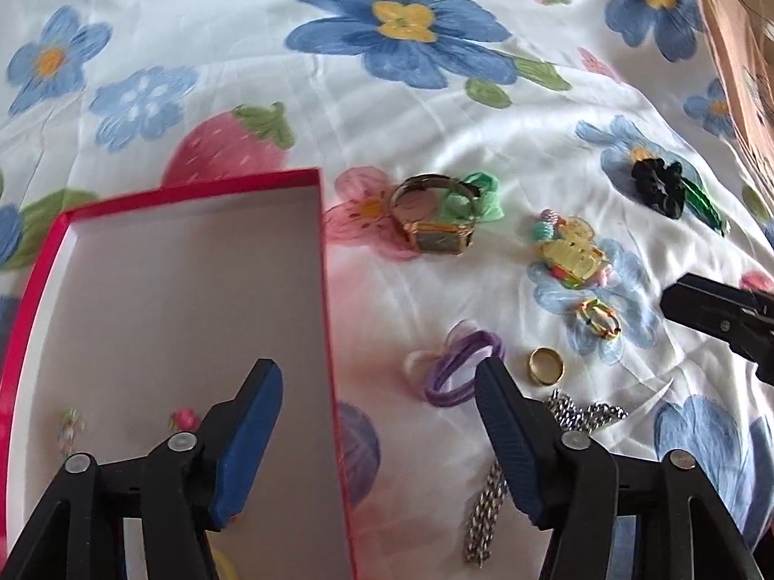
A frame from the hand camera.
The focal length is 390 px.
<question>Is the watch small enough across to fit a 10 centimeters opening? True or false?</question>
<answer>true</answer>
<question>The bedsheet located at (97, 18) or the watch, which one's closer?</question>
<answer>the watch</answer>
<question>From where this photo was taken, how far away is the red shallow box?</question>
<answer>about 21.0 centimeters</answer>
